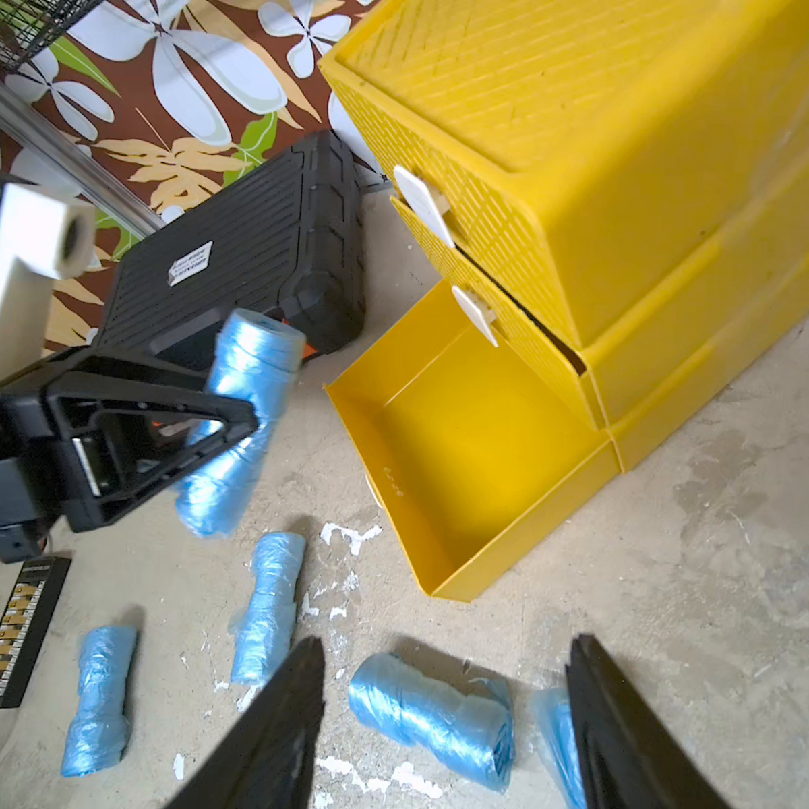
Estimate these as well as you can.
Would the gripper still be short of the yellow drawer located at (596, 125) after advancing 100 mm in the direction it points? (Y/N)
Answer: N.
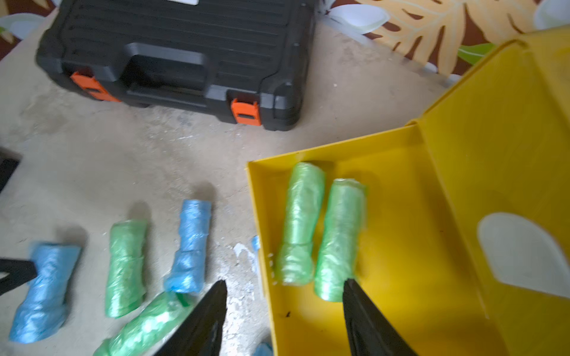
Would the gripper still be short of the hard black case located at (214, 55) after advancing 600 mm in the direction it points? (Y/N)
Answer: N.
